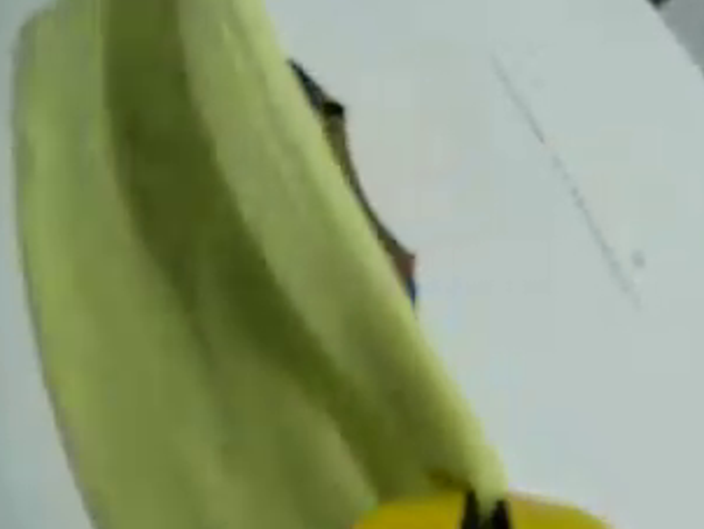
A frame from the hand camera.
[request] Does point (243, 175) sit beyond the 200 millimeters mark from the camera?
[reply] No.
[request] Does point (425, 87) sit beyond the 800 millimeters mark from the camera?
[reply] No.
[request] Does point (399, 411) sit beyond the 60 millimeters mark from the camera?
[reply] Yes.
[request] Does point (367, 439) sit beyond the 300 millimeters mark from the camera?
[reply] No.
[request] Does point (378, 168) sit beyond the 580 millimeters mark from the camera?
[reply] No.
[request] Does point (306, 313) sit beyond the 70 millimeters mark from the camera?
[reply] Yes.
